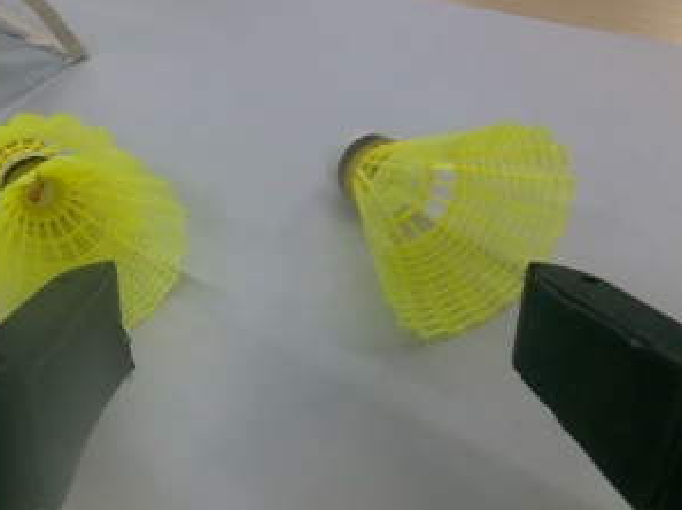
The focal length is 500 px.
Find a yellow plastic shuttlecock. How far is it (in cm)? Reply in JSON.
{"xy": [460, 194], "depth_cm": 16.9}
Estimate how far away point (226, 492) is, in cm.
13.3
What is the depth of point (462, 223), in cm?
17.0
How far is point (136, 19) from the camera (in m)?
0.329
